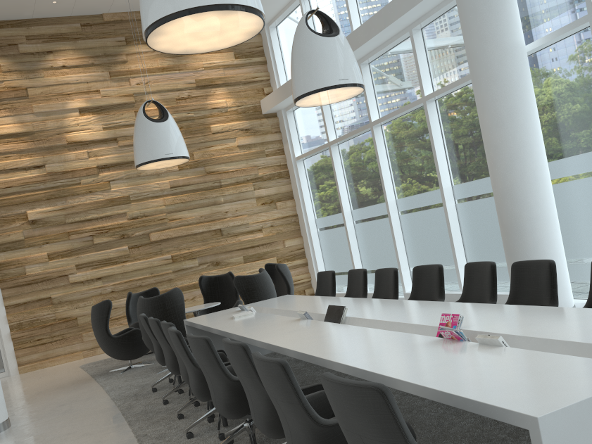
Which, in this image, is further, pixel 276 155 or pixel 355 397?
pixel 276 155

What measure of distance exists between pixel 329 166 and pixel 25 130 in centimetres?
594

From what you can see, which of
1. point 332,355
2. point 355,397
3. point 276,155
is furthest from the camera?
point 276,155

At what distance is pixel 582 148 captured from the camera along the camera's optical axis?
280 inches

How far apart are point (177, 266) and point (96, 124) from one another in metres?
3.26

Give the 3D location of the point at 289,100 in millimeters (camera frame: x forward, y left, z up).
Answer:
(13019, 127, 2504)

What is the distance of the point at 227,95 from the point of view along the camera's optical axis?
537 inches

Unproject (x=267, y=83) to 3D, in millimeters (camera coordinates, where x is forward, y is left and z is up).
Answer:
(13993, 618, 3058)

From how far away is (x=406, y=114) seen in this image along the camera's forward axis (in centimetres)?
1023

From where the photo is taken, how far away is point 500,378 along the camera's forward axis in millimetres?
2705

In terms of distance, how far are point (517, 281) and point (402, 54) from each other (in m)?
5.94

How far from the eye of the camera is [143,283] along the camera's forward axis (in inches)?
501

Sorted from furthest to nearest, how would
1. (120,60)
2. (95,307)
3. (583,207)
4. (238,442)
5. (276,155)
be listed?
(276,155) → (120,60) → (95,307) → (583,207) → (238,442)

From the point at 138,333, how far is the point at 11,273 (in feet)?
13.2

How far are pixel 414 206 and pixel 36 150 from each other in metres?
7.35

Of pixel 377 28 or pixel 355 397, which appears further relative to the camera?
pixel 377 28

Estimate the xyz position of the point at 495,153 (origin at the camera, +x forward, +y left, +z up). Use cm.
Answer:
(714, -229, 79)

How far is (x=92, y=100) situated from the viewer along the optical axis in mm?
12706

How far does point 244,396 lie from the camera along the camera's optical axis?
4.41 metres

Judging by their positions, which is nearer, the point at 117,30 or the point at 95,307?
the point at 95,307

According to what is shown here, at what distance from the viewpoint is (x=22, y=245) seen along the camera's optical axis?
12.1m

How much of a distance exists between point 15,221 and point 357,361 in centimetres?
1024

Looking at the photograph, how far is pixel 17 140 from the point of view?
481 inches
